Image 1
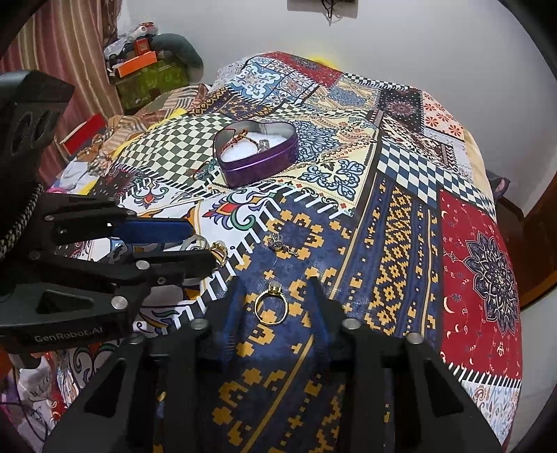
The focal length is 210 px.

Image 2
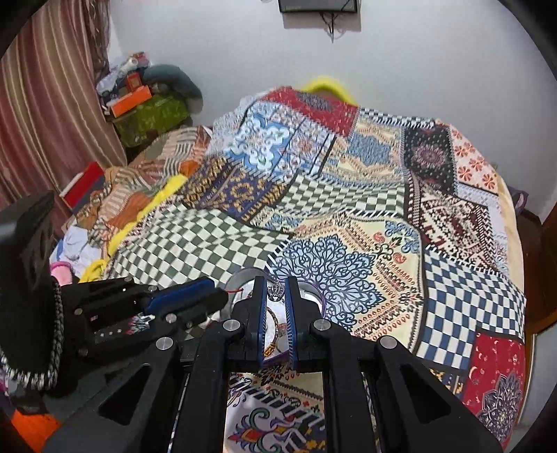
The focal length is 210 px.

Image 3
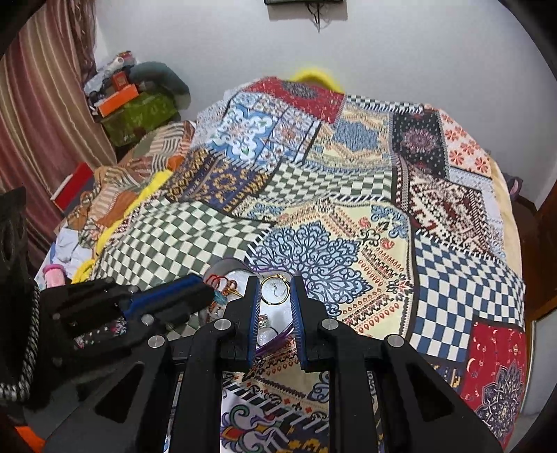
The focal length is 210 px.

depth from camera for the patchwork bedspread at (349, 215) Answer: The patchwork bedspread at (349, 215) sits about 248 mm away.
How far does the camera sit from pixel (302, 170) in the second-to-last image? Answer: Looks like 397 mm.
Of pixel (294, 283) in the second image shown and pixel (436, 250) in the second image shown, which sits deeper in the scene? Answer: I'd go with pixel (436, 250) in the second image shown.
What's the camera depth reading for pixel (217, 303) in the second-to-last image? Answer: About 145 mm from the camera.
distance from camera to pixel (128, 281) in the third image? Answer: Pixel (128, 281) in the third image sits about 241 mm away.
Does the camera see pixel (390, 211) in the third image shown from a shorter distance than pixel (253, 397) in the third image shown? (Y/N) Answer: N
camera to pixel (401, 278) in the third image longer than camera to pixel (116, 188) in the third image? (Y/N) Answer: N
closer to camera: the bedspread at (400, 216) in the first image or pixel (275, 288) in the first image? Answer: The nearer one is pixel (275, 288) in the first image.
